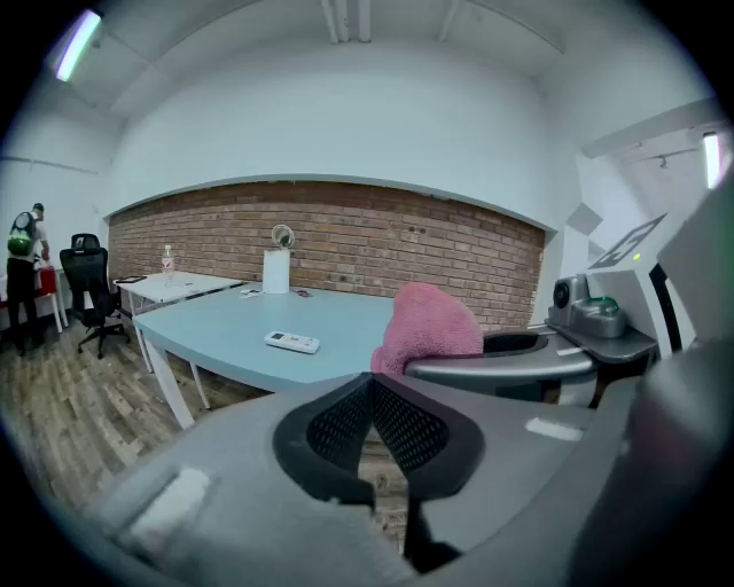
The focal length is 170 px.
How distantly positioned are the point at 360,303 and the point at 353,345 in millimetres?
434

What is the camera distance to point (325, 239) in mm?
1012

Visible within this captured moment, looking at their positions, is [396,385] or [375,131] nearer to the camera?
[396,385]

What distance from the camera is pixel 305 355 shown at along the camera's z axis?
346 millimetres

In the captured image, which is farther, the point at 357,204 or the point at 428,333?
the point at 357,204

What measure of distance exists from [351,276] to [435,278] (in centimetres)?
52.4

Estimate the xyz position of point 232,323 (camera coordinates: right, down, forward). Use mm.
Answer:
(-406, 105, 428)

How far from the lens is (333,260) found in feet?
3.38

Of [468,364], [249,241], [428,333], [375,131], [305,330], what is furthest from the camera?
[249,241]

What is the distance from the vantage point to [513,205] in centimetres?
84.7

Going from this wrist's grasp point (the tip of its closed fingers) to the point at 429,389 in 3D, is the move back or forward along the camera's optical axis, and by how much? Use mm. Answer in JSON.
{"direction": "back", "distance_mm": 29}

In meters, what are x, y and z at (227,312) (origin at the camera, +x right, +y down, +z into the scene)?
(-0.488, 0.082, 0.494)

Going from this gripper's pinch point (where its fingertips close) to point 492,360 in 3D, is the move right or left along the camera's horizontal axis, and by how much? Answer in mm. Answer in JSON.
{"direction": "right", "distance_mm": 57}

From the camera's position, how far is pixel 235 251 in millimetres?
1022

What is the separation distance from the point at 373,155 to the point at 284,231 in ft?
2.10

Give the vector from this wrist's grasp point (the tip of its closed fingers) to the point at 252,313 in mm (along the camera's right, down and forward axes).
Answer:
(-412, 33, 420)

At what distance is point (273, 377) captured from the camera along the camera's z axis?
0.27 meters

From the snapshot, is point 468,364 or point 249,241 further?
point 249,241

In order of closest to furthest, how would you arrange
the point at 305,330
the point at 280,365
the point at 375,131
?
1. the point at 280,365
2. the point at 305,330
3. the point at 375,131

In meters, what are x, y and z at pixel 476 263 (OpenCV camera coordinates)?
(0.709, -0.169, 1.034)

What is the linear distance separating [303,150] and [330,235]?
0.54 m

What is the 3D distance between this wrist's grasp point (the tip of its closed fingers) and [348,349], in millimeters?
309

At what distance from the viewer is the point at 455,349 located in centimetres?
10.1

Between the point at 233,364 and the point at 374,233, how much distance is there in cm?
93.0

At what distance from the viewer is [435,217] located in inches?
39.05

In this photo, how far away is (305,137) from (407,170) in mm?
639

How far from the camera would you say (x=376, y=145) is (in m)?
0.81
